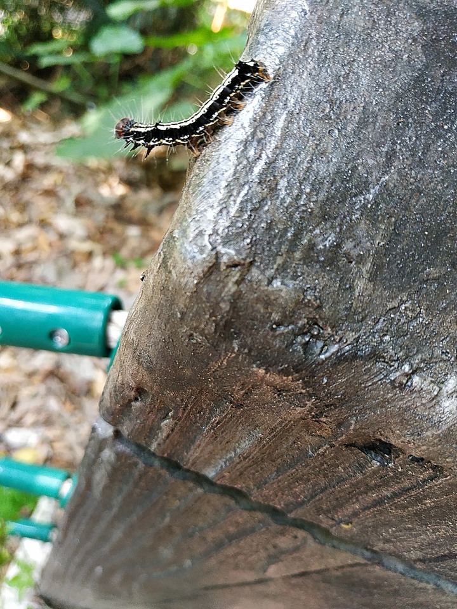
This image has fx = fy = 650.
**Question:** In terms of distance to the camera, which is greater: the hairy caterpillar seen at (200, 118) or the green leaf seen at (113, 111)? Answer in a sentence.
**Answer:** The green leaf lies farther out.

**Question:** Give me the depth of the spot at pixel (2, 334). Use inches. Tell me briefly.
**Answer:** 8.2 inches or so.

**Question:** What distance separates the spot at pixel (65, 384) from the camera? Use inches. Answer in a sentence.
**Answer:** The depth is 16.7 inches.

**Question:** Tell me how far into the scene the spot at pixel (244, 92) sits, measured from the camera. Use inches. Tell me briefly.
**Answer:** 6.1 inches from the camera.

